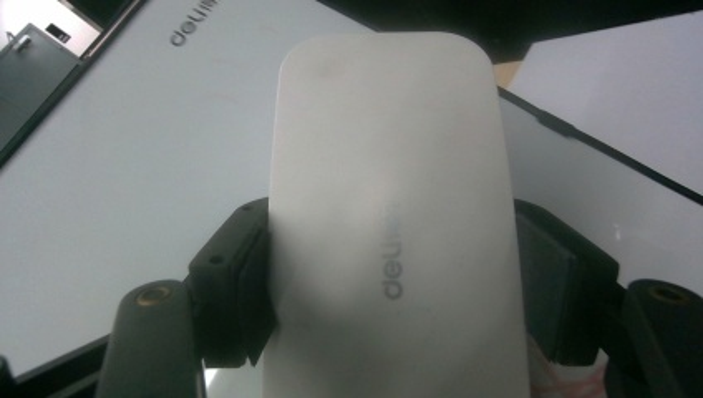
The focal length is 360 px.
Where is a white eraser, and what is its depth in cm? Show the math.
Pixel: (398, 218)
Edge pixels: (269, 215), (514, 215)
Size in pixels = 514 - 269 = 245 px
True size ≈ 5.9 cm
Distance from the camera = focal length · true size / size in pixels = 360 · 5.9 / 245 = 8.7 cm
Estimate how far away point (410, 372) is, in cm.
8.1
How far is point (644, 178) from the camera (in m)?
0.12
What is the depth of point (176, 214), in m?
0.12
